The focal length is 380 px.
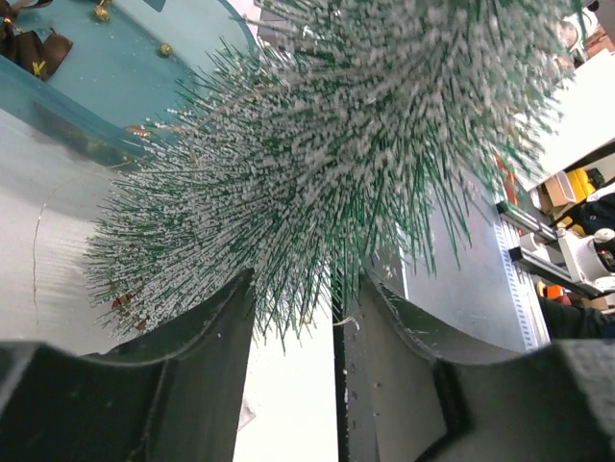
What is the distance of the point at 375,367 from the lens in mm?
118

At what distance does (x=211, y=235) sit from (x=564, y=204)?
14.457 feet

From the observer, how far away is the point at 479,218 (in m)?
0.806

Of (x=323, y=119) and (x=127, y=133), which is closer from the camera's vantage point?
(x=323, y=119)

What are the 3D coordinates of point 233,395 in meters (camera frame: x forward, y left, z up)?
(0.109, 0.023, -0.047)

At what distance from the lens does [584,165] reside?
3.821m

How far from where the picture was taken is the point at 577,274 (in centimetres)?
94.7

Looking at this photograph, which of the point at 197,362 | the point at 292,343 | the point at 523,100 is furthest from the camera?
the point at 292,343

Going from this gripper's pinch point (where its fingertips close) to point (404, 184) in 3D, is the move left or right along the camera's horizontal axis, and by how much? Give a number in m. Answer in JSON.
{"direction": "right", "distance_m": 0.031}

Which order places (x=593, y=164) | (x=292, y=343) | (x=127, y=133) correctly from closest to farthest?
(x=127, y=133) < (x=292, y=343) < (x=593, y=164)

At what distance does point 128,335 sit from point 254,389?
0.123 m

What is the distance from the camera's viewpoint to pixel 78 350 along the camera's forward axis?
0.276m

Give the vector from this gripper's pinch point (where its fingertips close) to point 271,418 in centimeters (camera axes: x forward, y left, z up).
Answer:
(19.8, 3.5, -15.3)

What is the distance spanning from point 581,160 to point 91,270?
15.162 feet

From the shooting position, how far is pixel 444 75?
0.097 metres

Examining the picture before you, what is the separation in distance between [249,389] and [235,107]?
284 millimetres

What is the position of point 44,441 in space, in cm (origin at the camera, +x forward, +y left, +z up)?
(3.8, 2.7, -2.1)

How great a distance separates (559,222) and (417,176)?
3800mm

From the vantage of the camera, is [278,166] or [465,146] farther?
[278,166]

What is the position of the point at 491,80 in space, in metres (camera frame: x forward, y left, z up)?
(0.094, -0.046, 0.039)

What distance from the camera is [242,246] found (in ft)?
0.507

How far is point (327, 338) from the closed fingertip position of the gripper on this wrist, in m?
0.293

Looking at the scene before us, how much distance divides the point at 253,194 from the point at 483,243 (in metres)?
0.739

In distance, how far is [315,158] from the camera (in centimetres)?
12.3

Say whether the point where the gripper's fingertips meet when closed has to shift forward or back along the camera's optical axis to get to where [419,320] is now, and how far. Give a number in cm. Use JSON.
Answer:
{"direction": "back", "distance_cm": 5.4}

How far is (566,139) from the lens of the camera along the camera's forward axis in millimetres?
3481

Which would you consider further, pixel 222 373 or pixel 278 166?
pixel 278 166
